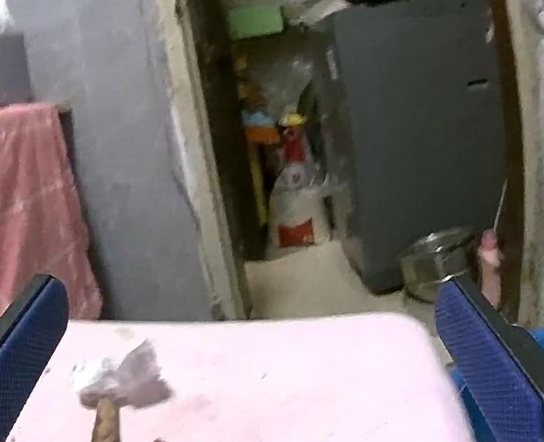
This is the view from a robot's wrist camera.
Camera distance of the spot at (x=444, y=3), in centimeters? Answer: 105.7cm
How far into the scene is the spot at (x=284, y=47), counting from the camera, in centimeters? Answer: 187.4cm
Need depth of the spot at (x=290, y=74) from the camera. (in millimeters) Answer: 1909mm
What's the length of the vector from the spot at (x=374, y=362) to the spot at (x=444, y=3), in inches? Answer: 42.6in
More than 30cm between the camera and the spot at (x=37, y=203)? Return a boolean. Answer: True
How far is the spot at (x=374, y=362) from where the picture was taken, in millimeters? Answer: 352mm
